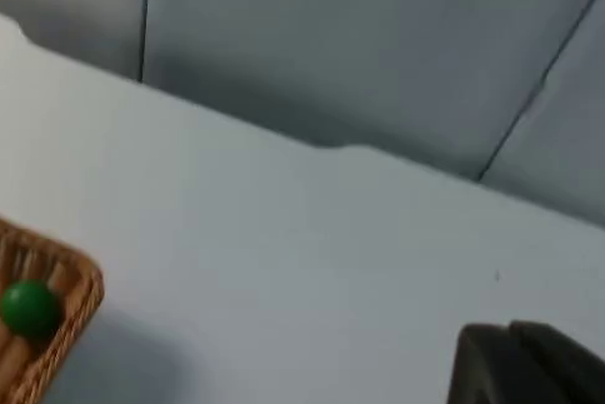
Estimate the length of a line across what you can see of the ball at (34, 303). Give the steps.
Actual span ≈ 4.3 cm
Endpoints: (13, 334), (48, 286)
Span in pixels = √((48 − 13)² + (334 − 286)²) = 59 px
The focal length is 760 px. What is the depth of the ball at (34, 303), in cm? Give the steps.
Depth = focal length × actual span ÷ span in pixels = 760 × 4.3 ÷ 59 = 55.4 cm
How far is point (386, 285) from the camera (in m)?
0.700
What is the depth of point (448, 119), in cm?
79.8
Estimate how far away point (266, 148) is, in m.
0.793
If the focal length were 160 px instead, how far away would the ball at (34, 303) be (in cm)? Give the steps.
Depth = focal length × actual span ÷ span in pixels = 160 × 4.3 ÷ 59 = 11.7 cm
